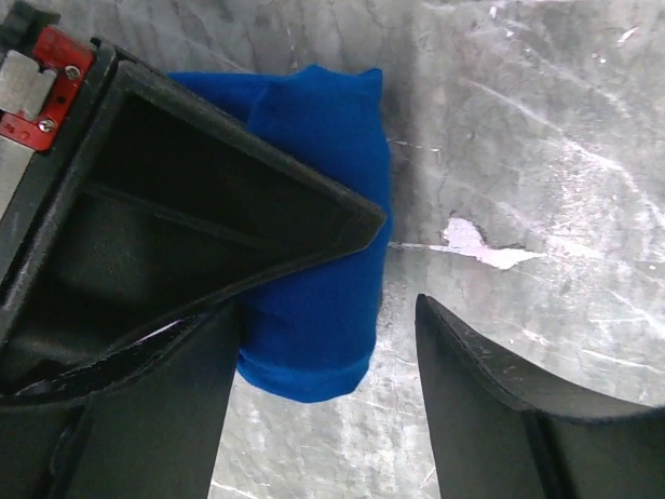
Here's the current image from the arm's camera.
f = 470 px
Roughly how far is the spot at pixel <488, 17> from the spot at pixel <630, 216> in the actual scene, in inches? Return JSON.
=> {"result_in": 3.1}
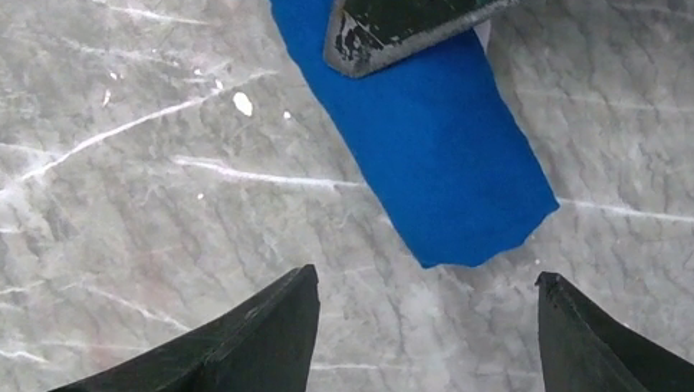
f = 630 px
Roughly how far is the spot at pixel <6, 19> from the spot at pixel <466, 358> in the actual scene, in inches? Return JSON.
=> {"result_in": 8.0}
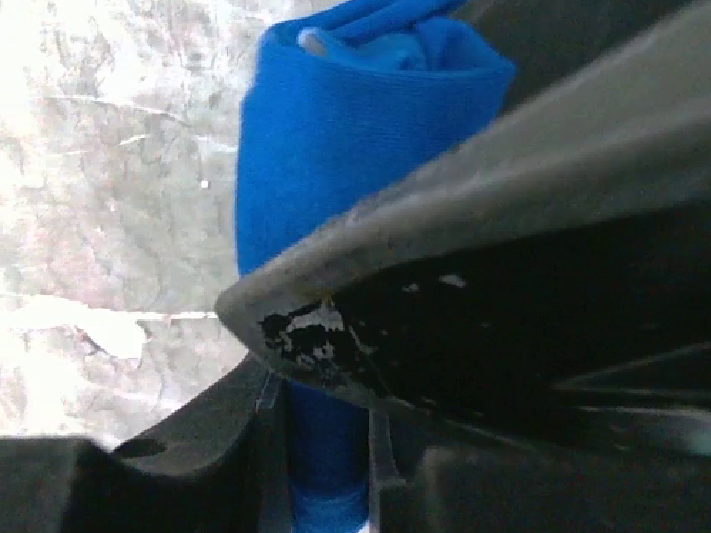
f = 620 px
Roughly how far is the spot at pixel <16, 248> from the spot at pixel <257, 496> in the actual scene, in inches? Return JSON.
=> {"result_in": 3.8}
